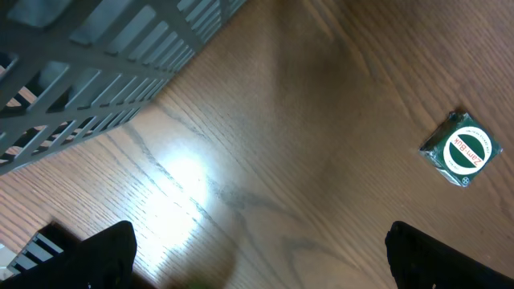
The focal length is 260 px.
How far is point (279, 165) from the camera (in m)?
0.316
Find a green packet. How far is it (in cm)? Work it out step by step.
Position in the image: (459, 148)
Edges: (438, 128), (481, 169)
Size in pixels = √((481 − 438)² + (169 − 128)²) = 59 px
Physical size ≈ 6.7 cm
Depth = focal length × physical size / size in pixels = 260 × 6.7 / 59 = 29.5 cm
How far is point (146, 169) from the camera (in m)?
0.309
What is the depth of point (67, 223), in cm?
31.6
